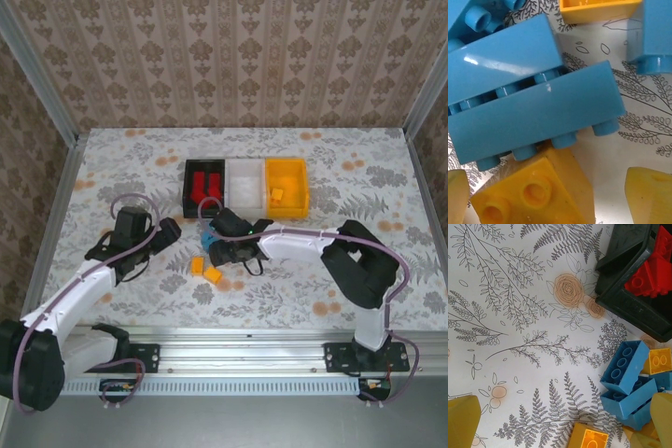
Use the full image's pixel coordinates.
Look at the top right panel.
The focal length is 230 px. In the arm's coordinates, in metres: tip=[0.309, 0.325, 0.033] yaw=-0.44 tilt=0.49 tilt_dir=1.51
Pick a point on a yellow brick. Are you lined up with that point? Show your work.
Yellow brick: pixel (537, 195)
Going straight down, the gripper lands at: (547, 179)
Gap right in the image ≈ 0.000 m
Gap up in the image ≈ 0.001 m
Image right, in the arm's axes = (cos(yaw), sin(yaw)) = (cos(-0.44), sin(-0.44)) = (0.905, -0.426)
Image up, in the arm's axes = (-sin(yaw), cos(yaw)) = (0.426, 0.905)
Move = gap right × image right + gap up × image up = 0.000 × (0.905, -0.426) + 0.001 × (0.426, 0.905) = (0.000, 0.001) m
New position = tip + move = (0.309, 0.325) + (0.000, 0.001) = (0.309, 0.326) m
Distance to move = √(0.000² + 0.001²) = 0.001 m
Lined up (within 0.02 m)? 0.001 < 0.02, so yes
